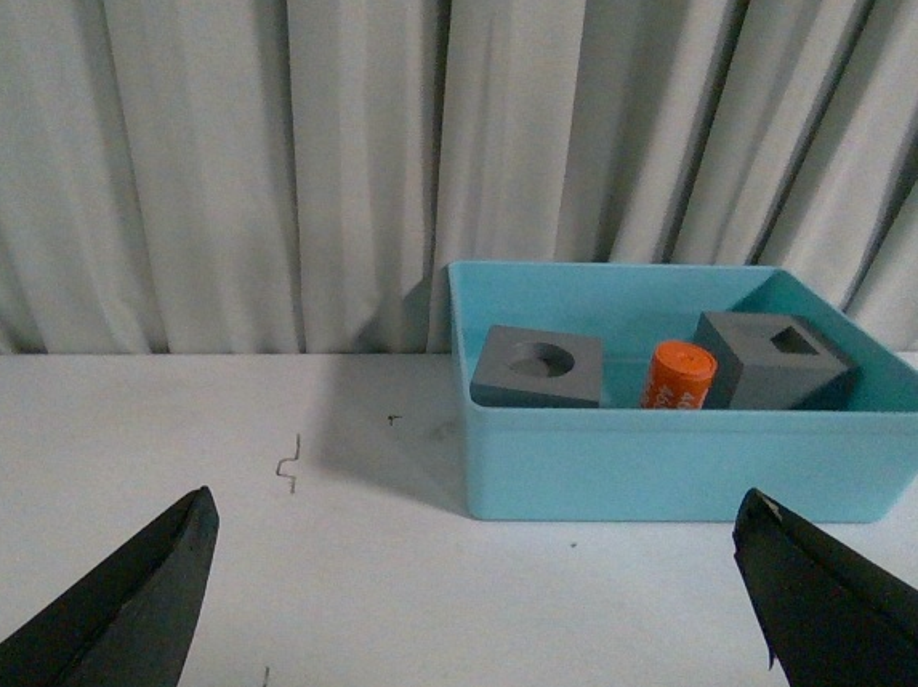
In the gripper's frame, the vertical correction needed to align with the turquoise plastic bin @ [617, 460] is 195mm down.
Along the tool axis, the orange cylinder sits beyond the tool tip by 302mm.
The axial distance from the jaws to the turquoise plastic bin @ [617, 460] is 251mm.
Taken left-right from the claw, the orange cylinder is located 184mm right.
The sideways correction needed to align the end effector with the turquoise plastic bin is 130mm right.
